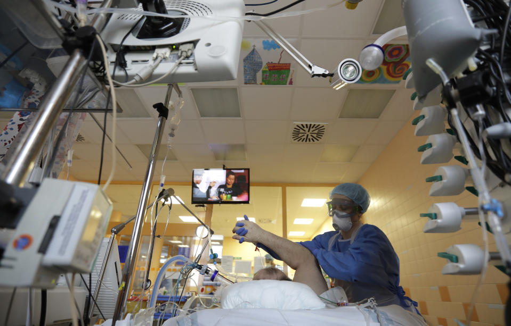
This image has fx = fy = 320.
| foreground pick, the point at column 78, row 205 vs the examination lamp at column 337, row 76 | point at column 78, row 205 |
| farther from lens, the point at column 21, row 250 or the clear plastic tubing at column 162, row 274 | clear plastic tubing at column 162, row 274 |
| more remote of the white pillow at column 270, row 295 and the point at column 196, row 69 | white pillow at column 270, row 295 |
